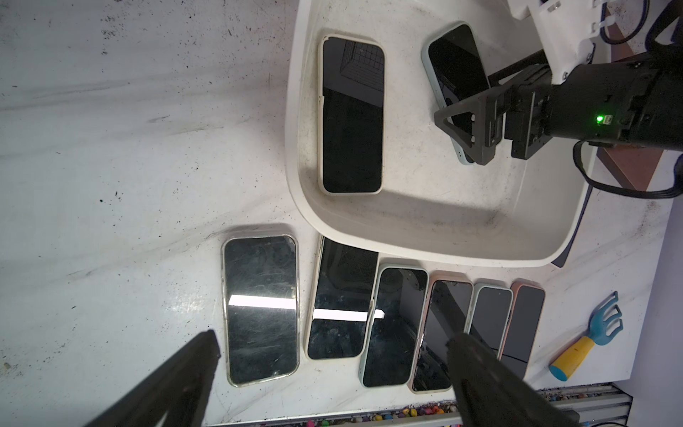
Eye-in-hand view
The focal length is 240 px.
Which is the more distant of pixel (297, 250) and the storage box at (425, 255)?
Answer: Pixel (297, 250)
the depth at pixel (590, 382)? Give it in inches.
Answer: 19.1 inches
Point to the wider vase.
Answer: No wider vase in this image
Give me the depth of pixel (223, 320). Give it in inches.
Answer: 9.9 inches
